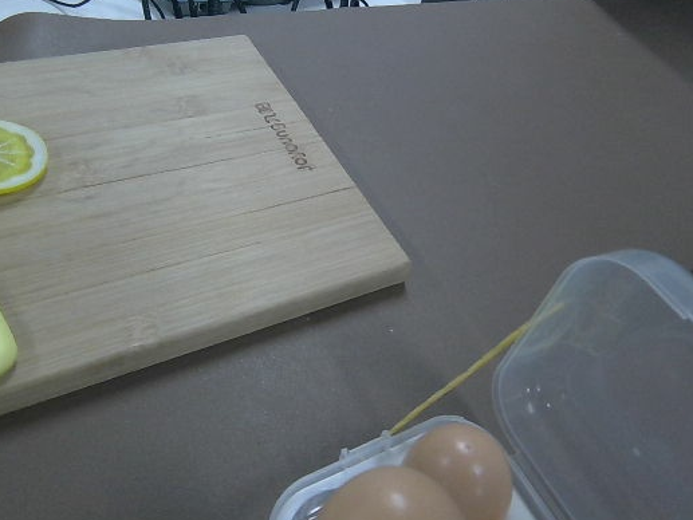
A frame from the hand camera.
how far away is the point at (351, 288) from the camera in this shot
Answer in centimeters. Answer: 32.5 centimeters.
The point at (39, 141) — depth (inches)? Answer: 13.4 inches.
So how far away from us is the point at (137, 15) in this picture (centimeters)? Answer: 67.4 centimeters.
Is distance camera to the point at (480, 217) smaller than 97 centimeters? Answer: Yes.
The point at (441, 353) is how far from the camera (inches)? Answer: 12.7 inches.
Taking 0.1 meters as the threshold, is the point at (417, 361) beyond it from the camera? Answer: Yes.
